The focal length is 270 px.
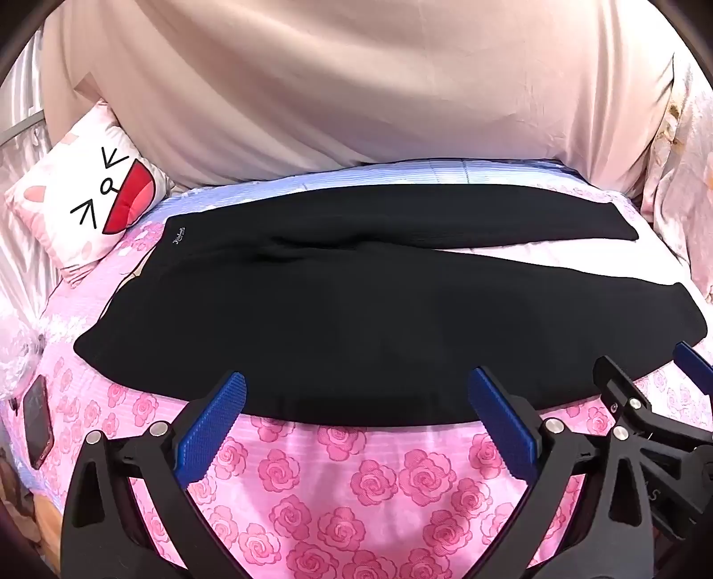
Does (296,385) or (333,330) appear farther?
(333,330)

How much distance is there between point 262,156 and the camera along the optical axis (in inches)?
18.74

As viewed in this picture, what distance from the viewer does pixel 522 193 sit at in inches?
14.77

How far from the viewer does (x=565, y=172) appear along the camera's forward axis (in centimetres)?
45.5

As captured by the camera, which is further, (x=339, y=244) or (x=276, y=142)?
(x=276, y=142)

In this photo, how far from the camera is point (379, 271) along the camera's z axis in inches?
10.76

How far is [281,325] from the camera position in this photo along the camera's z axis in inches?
9.21

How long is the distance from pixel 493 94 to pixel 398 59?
0.17m

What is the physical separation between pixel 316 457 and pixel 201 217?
428mm

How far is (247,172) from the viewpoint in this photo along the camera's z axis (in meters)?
0.51

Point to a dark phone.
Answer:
[38, 428]

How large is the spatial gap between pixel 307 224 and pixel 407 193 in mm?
171

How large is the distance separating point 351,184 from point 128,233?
529 millimetres

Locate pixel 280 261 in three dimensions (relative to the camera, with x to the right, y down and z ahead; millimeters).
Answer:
(-81, -31, 293)

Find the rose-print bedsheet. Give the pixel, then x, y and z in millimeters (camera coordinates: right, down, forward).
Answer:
(339,481), at (-10, 124, 145)

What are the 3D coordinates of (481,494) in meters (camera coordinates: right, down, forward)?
(0.082, 0.132, 0.125)

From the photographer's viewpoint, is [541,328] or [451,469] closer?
[451,469]

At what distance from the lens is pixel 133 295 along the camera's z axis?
0.889 feet

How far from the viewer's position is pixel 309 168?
1.668 feet
